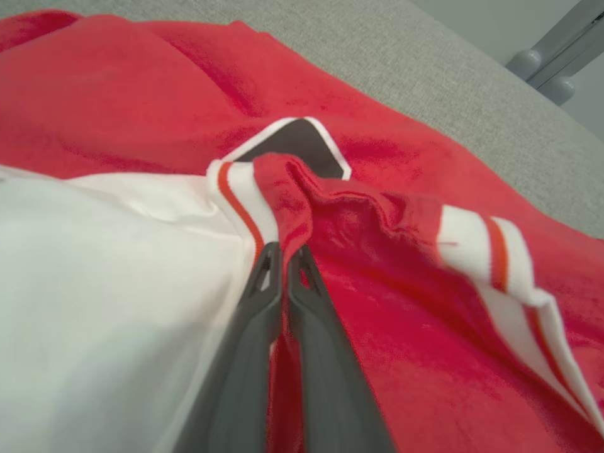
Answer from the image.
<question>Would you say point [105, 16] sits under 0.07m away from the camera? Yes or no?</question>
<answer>no</answer>
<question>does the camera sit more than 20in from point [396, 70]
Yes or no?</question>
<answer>no</answer>
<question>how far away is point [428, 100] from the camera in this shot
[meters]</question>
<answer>About 0.204m from the camera.</answer>
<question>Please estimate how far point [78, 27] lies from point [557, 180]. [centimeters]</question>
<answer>29.7cm</answer>
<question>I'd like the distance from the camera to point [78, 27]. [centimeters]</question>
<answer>Roughly 14.9cm from the viewpoint.</answer>
